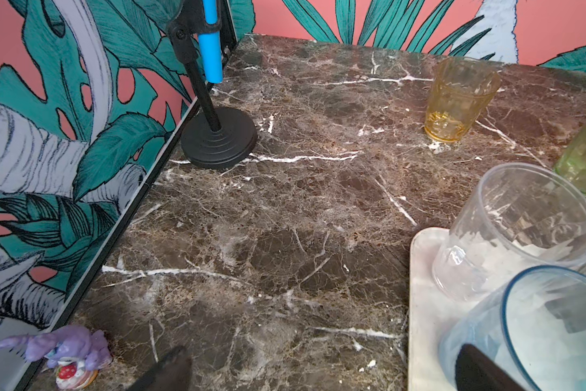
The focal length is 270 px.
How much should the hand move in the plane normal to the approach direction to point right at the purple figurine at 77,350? 213 mm to the left; 132 mm down
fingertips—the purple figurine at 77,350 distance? 272 mm
